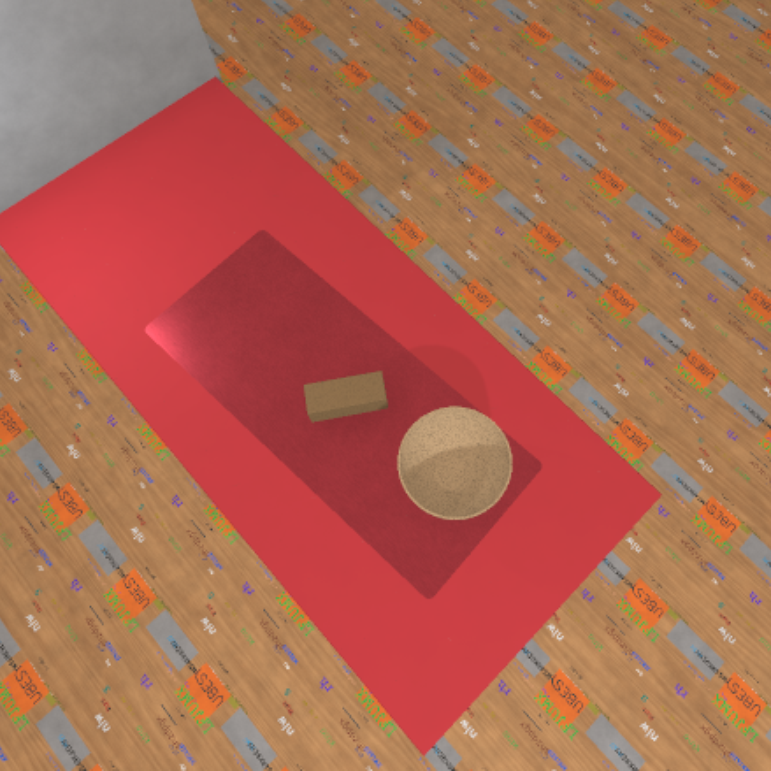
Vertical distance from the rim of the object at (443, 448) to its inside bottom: 6.4 centimetres
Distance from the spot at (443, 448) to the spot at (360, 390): 16.8 centimetres
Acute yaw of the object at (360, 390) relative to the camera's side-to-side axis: 9°
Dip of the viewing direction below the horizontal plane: 70°
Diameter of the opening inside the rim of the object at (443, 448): 17.3 centimetres
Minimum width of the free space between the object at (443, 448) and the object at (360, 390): 6.7 centimetres
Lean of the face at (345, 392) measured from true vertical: 90°
